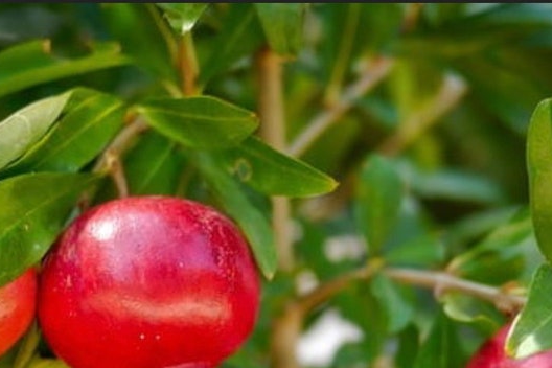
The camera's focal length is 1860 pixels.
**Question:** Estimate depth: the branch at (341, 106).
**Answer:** 99.2 centimetres

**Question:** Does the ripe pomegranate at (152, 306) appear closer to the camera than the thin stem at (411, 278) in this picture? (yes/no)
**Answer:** yes

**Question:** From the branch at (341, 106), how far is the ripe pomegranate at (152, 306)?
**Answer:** 39.4 centimetres

